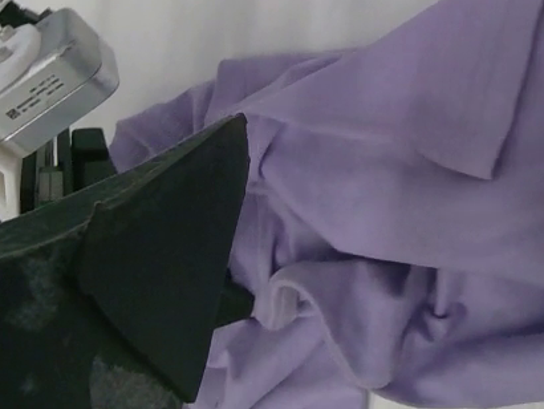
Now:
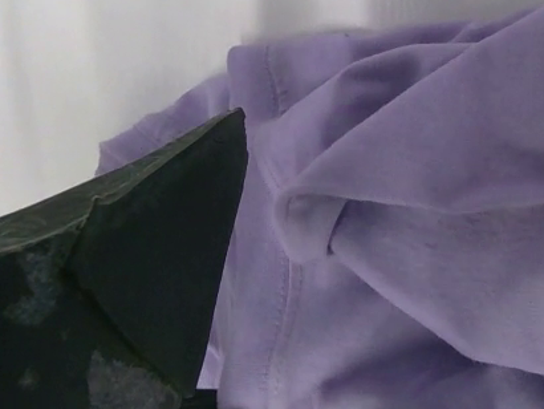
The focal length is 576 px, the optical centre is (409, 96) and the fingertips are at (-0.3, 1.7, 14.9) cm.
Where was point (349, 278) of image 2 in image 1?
[271, 194]
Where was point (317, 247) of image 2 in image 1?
[254, 172]
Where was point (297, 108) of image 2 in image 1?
[258, 94]
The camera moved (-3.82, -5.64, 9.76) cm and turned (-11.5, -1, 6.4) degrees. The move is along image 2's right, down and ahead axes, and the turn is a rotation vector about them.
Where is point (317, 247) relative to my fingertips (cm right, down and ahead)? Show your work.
Same point in image 1: (254, 172)
Lens distortion: small
Corrected for the turn = (254, 172) rotated by (11.5, 1, -6.4) degrees = (269, 72)
Shift in y = 72 - 247 = -175 px
Pixels from centre = 72 - 96 = -24 px
Depth = (focal length * move down - pixels from centre * move ahead) / shift = (576 * (-5.64) - (-24) * 9.76) / (-175) = (-3248.64 - (-234.24)) / (-175) = -3014.4 / (-175) = 17.2 cm
Right of the camera = (x - centre x) * depth / focal length = (317 - 409) * 17.2 / 576 = -2.7 cm
Down from the camera = (y - centre y) * depth / focal length = (247 - 96) * 17.2 / 576 = 4.5 cm
Offset = (right, down, depth) - fingertips = (-2.7, 4.5, 17.2) - (-0.3, 1.7, 14.9) = (-2.4, 2.8, 2.3) cm
Between the fingers? no
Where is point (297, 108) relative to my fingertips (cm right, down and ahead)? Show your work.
Same point in image 1: (258, 94)
Lens distortion: small
Corrected for the turn = (258, 94) rotated by (11.5, 1, -6.4) degrees = (260, -6)
Shift in y = -6 - 108 = -114 px
Pixels from centre = -6 - 96 = -102 px
Depth = (focal length * move down - pixels from centre * move ahead) / shift = (576 * (-5.64) - (-102) * 9.76) / (-114) = (-3248.64 - (-995.52)) / (-114) = -2253.12 / (-114) = 19.8 cm
Right of the camera = (x - centre x) * depth / focal length = (297 - 409) * 19.8 / 576 = -3.8 cm
Down from the camera = (y - centre y) * depth / focal length = (108 - 96) * 19.8 / 576 = 0.4 cm
Offset = (right, down, depth) - fingertips = (-3.8, 0.4, 19.8) - (-0.3, 1.7, 14.9) = (-3.5, -1.3, 4.9) cm
Between the fingers? no
